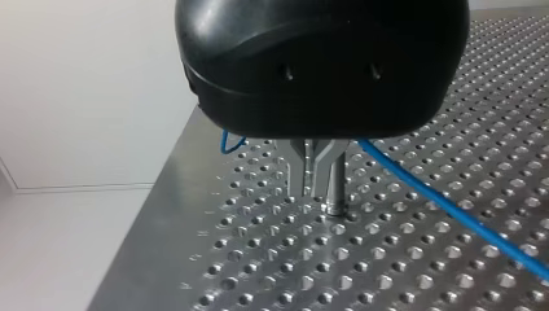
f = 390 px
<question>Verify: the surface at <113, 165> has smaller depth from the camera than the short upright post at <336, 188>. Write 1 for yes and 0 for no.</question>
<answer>0</answer>
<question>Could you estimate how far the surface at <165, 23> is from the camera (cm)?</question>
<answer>Maybe 109.4 centimetres.</answer>
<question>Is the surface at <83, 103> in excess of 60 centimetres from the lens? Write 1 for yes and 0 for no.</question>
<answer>1</answer>
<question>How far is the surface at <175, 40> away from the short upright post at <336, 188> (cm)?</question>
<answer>Roughly 101.3 centimetres in a straight line.</answer>
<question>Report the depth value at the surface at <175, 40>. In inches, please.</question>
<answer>About 44.2 inches from the camera.</answer>
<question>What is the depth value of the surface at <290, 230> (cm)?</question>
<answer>Looks like 24.0 centimetres.</answer>
